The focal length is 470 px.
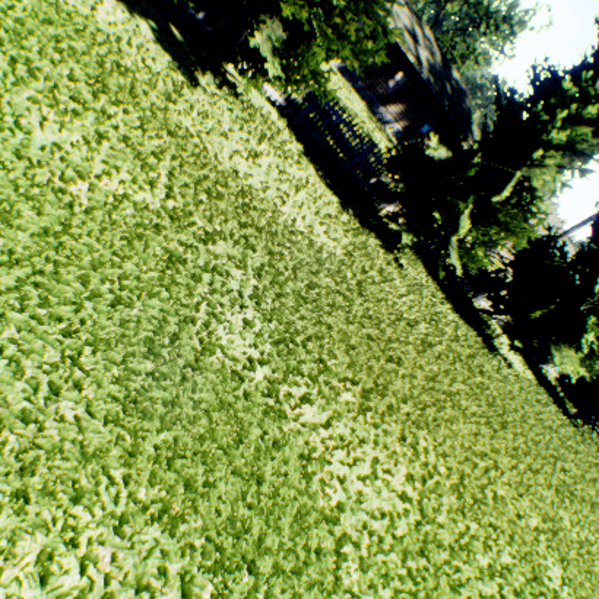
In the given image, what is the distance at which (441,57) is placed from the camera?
131 feet

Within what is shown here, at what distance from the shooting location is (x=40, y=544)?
265cm

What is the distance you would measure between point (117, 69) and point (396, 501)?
296 inches

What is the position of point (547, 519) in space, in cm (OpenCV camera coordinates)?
(559, 504, 1131)

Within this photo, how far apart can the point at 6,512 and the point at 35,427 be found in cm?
58

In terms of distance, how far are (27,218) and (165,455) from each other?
2.40 metres

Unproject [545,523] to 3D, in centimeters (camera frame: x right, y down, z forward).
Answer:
(542, 501, 1102)

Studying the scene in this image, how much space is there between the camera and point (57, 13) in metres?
6.43

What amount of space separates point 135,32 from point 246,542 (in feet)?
28.8

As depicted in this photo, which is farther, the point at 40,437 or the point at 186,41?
the point at 186,41

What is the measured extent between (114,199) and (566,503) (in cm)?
1415

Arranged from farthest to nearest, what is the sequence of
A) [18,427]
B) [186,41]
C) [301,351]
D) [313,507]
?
[186,41]
[301,351]
[313,507]
[18,427]

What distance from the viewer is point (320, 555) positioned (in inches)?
178

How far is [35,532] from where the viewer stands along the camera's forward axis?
8.58 feet

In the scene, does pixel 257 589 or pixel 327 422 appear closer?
pixel 257 589

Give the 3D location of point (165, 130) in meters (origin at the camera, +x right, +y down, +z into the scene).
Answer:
(-2.08, -2.60, 7.06)

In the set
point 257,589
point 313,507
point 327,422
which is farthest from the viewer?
point 327,422

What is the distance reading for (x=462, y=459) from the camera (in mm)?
8946

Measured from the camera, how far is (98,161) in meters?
5.33

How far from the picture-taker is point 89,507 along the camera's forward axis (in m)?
3.00

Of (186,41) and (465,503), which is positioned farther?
(186,41)

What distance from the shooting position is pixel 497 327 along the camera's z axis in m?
23.3

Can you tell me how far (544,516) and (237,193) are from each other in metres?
9.97
